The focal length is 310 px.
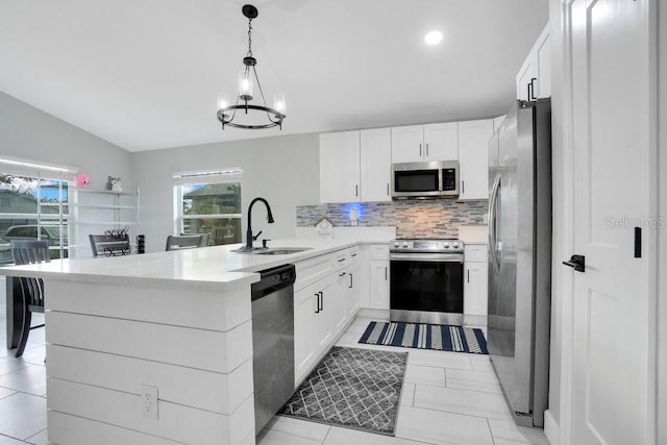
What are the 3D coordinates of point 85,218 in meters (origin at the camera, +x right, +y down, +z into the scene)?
(-4.00, -0.07, 5.09)

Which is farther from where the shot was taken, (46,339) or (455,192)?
(455,192)

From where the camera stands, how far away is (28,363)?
2551mm

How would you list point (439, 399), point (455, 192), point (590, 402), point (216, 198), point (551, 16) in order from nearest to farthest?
point (590, 402) → point (551, 16) → point (439, 399) → point (455, 192) → point (216, 198)

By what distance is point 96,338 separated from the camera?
1381 mm

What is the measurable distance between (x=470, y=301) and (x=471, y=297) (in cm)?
5

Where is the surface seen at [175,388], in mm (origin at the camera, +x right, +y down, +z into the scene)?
(-636, 667, 1267)

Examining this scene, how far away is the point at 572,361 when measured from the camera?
1381 mm

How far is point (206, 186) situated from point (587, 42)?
516 centimetres

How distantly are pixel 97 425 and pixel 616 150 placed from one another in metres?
2.34

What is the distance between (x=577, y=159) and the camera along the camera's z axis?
133 centimetres

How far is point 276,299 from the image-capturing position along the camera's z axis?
1669 millimetres

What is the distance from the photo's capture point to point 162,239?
552 cm

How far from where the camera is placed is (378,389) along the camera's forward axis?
2068 mm

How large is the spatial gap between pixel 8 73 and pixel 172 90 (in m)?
1.88

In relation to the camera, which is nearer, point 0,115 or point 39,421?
point 39,421

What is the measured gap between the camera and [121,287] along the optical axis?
1329mm

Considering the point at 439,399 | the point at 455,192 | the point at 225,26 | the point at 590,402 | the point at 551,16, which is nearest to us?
the point at 590,402

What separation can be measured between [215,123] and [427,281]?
3.63m

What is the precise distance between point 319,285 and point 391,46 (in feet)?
7.44

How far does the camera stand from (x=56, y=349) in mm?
1448

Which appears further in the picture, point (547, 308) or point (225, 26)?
point (225, 26)

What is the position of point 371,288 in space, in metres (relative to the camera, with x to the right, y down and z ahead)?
(0.44, 0.76, 3.65)
